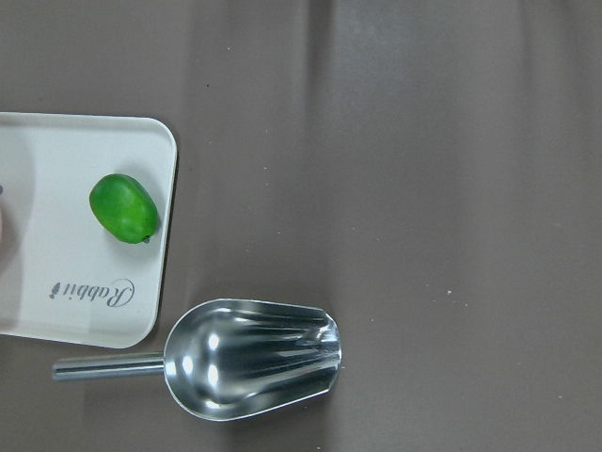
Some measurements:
In this photo, does the spot at (91, 141) lie less than 70 cm from the point the shot was taken from? Reply YES or NO.

YES

Give me the range from the camera to the spot at (383, 365).

37.6 cm

Looking at this photo, would you say the spot at (568, 398) is nearer to the camera than the spot at (41, 304)? Reply YES or NO.

YES

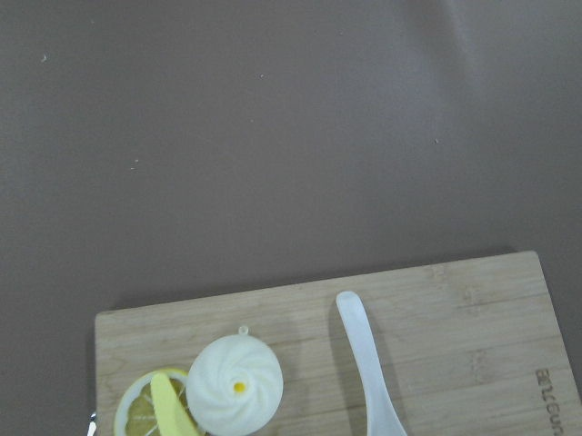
In this photo, does the spot at (340, 387) lie less than 40 cm from the point the shot was taken from? Reply YES or NO.

YES

Give me the range from the camera to the spot at (421, 419).

29.1 cm

Looking at this photo, would you say the spot at (38, 137) is nearer to the camera than the spot at (52, 421)? Reply YES or NO.

NO

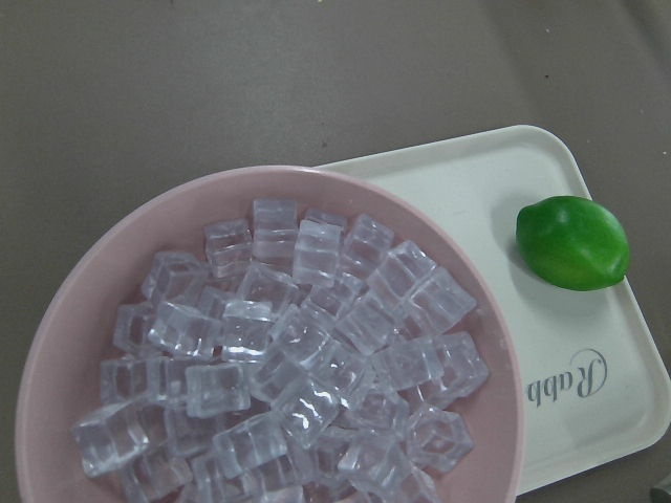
In this photo, does the spot at (484, 250) lie less than 24 cm from the point the shot was taken from? Reply YES or NO.

NO

Give me the range from the camera to the spot at (639, 394).

30.7 cm

Looking at this photo, would you say the spot at (419, 272) is nearer to the camera than the spot at (22, 269)? Reply YES or NO.

YES

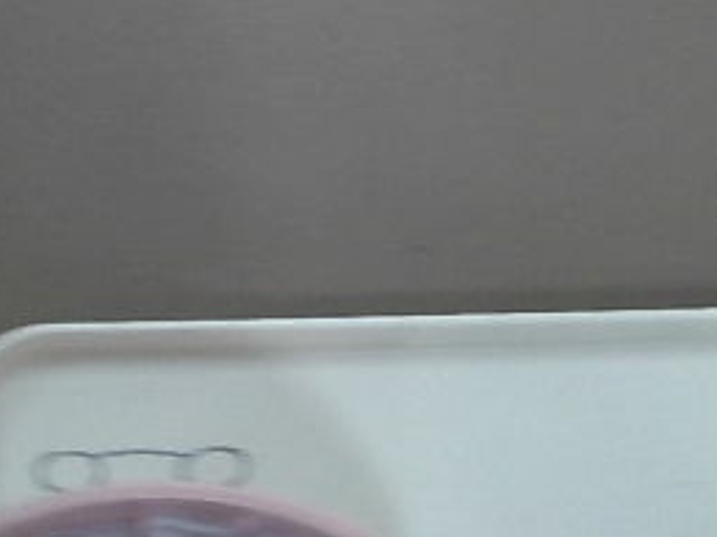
In this photo, does the spot at (701, 405) lie less than 20 cm from the point the shot was taken from? Reply YES or NO.

NO

Give me the range from the camera to the spot at (613, 466).

38.2 cm

